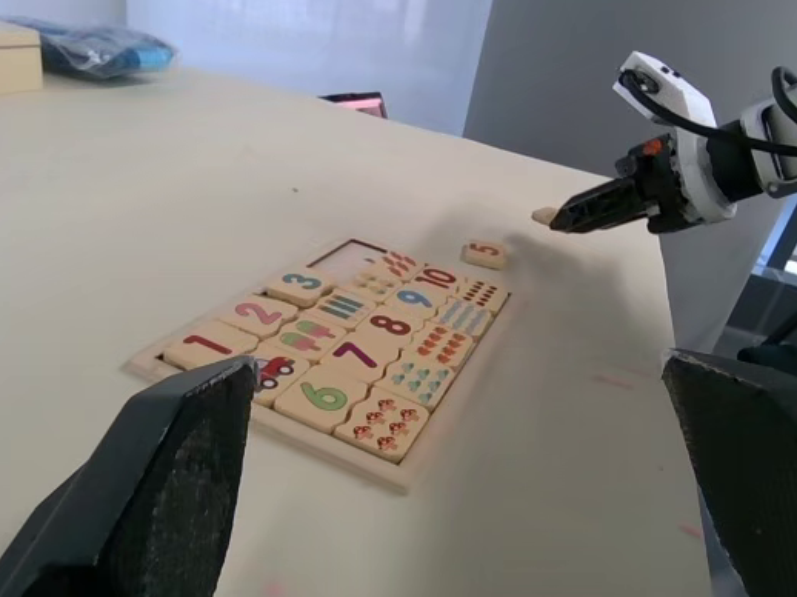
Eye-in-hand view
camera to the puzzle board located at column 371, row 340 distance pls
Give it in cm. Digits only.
29.2
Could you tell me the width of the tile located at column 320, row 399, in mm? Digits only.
27
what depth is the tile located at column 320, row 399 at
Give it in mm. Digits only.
246
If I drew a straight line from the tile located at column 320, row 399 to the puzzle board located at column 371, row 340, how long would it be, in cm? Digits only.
5.4
